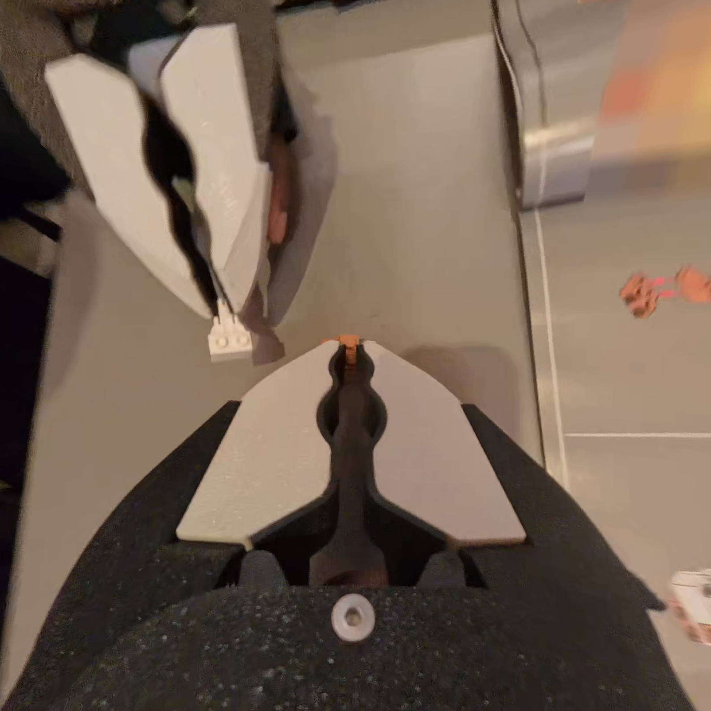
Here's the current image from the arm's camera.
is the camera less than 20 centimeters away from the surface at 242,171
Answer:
Yep
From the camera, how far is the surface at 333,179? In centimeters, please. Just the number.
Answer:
19.8
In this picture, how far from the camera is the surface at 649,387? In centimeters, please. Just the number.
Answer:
12.0
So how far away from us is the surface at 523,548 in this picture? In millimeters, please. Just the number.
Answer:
62
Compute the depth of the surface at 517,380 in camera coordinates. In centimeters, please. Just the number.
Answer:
13.8
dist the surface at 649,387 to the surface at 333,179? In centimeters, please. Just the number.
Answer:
17.1
